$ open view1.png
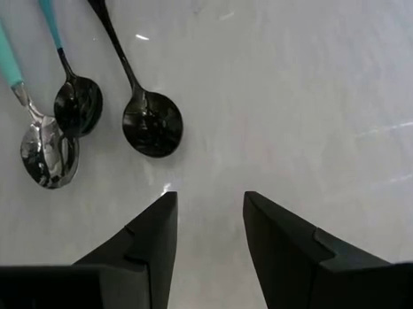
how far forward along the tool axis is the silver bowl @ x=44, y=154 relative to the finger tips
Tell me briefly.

0.067 m more.

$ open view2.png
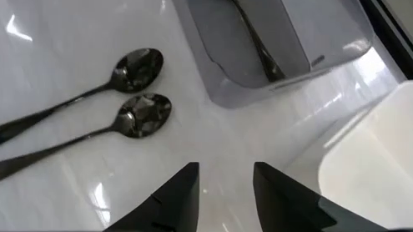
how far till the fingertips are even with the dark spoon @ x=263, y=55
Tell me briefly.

About 0.206 m, forward only.

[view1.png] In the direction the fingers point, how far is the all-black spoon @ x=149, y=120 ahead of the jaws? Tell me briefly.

0.077 m more.

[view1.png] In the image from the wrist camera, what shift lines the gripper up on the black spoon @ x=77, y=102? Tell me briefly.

0.082 m to the left and 0.025 m up.

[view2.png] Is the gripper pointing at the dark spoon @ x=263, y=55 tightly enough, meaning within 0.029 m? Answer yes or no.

No

